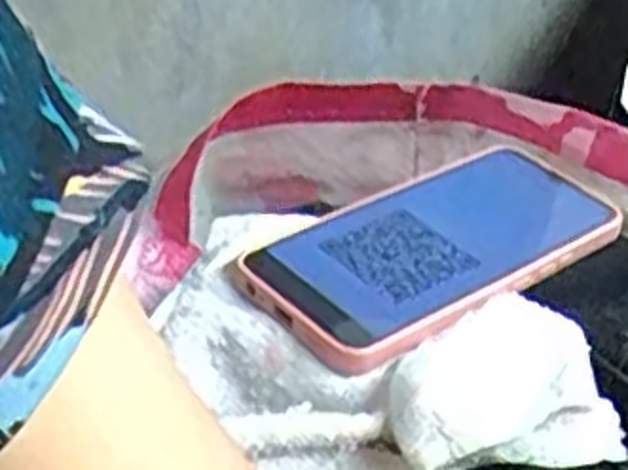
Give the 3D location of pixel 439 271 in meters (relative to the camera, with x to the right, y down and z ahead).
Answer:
(0.051, 0.015, 0.455)

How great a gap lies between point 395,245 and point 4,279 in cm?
26.3

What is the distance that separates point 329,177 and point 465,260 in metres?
0.17

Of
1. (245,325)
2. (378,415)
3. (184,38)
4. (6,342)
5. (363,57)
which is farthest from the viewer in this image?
(363,57)

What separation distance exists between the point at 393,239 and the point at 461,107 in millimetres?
135

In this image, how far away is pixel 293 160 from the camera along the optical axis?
627 mm

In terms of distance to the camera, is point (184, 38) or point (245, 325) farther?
point (184, 38)

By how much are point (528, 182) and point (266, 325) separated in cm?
15.8

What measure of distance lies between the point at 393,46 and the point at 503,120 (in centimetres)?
26.8

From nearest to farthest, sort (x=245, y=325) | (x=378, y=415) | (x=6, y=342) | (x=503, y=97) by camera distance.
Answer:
(x=6, y=342), (x=378, y=415), (x=245, y=325), (x=503, y=97)

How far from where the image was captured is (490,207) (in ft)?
1.67

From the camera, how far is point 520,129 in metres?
0.60

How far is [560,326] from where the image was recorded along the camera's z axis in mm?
430

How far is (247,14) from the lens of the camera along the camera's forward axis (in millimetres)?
710

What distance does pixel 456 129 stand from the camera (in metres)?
0.61

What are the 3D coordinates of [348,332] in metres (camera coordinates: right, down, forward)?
(0.013, 0.037, 0.430)

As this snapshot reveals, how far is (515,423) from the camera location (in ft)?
1.29

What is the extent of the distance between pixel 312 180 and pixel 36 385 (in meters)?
0.40

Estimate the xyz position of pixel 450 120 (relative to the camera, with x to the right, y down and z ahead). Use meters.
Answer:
(0.072, -0.061, 0.596)

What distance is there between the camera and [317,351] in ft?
1.40

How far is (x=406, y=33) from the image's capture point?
85.5cm

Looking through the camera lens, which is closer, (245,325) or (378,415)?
(378,415)

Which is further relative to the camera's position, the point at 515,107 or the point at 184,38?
the point at 184,38
